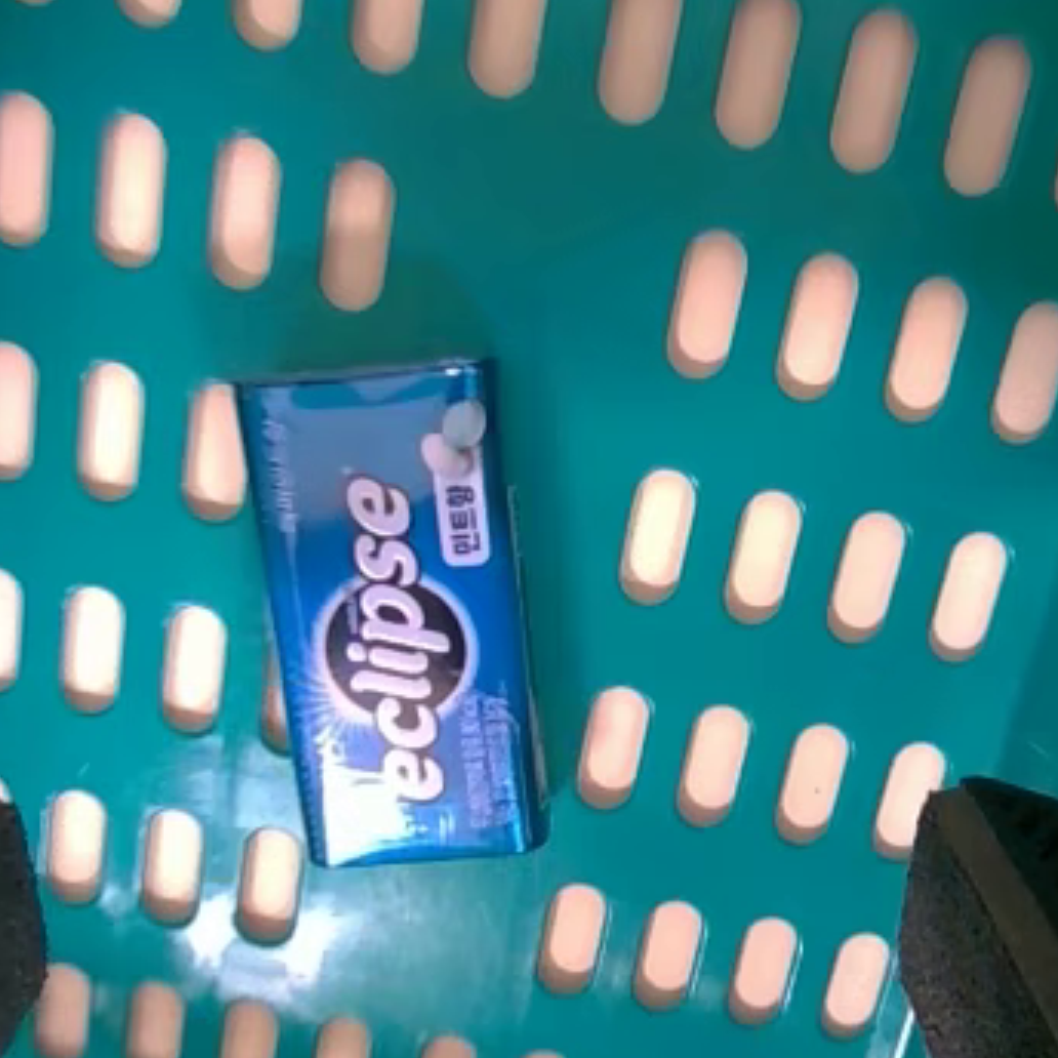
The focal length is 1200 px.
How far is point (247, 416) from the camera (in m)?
0.172
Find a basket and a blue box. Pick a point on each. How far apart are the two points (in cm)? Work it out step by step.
Basket: pixel (1019, 376), depth: about 19.3 cm
Blue box: pixel (382, 499), depth: about 17.4 cm
Gap across the image: about 10.3 cm
Depth gap = 19.3 - 17.4 = 1.9 cm
Distance = sqrt(gap across the image^2 + depth gap^2) = sqrt(10.3^2 + 1.9^2) = 10.5 cm
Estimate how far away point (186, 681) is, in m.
0.207
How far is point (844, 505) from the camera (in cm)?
19.9
